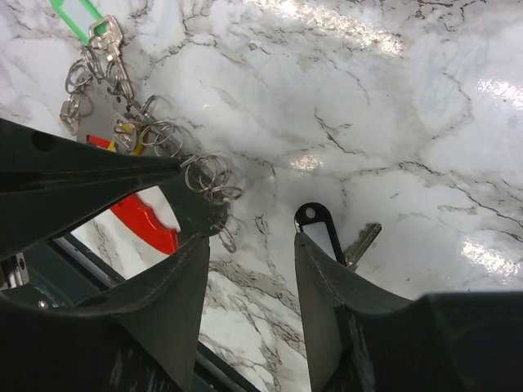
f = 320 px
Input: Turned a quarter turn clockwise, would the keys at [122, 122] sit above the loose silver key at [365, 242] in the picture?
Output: yes
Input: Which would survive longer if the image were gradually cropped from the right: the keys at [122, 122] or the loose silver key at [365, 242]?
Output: the keys
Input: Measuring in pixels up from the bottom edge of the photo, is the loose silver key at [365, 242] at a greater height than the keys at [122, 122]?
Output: no
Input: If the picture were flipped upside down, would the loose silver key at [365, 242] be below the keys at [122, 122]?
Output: no
